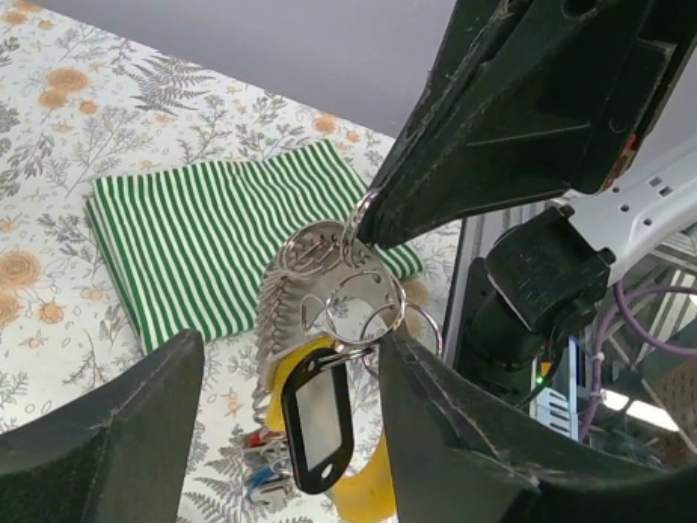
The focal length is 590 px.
how far apart the spot at (442, 128) and the spot at (569, 152)
a) 0.057 metres
b) 0.027 metres
a
What's the depth to the spot at (539, 315)?
a) 0.214 metres
b) 0.449 metres
b
Any idea how far the spot at (356, 152) is from the spot at (254, 237)?
a) 0.945 metres
b) 0.096 metres
c) 0.441 metres
d) 0.206 metres
d
